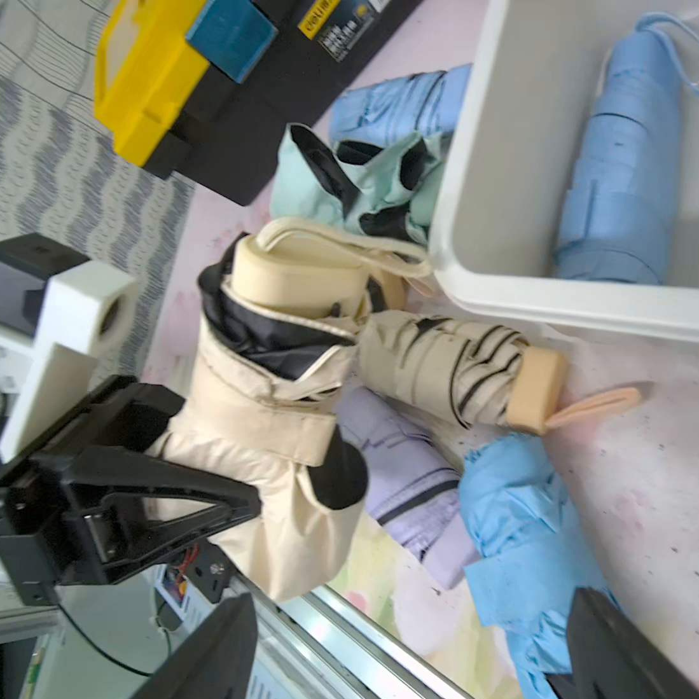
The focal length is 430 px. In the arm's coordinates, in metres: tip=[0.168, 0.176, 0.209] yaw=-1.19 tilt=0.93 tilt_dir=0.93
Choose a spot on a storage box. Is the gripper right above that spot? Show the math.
Storage box: pixel (662, 314)
Spot straight below the gripper: (593, 556)
Error right in the image ≈ 0.055 m
Error up in the image ≈ 0.075 m
Image right, in the arm's axes = (cos(yaw), sin(yaw)) = (cos(-1.19), sin(-1.19)) = (0.372, -0.928)
Image up, in the arm's axes = (-sin(yaw), cos(yaw)) = (0.928, 0.372)
Move = error right × image right + error up × image up = 0.055 × (0.372, -0.928) + 0.075 × (0.928, 0.372) = (0.090, -0.023) m
Goal = tip + move = (0.168, 0.176) + (0.090, -0.023) = (0.258, 0.153) m
Length of the move = √(0.090² + (-0.023)²) = 0.093 m
Lined up (within 0.02 m)? 0.093 ≥ 0.02, so no
